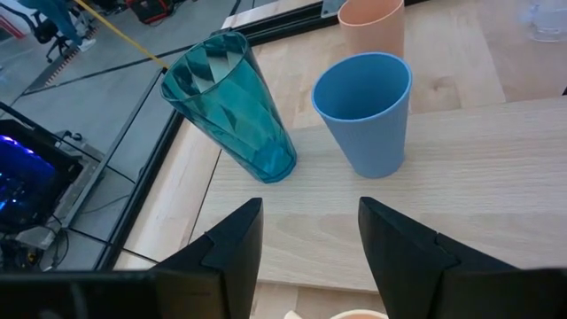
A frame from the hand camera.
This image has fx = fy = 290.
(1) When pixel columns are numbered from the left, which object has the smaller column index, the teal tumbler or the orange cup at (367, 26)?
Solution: the teal tumbler
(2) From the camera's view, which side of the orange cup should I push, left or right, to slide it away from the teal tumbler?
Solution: left
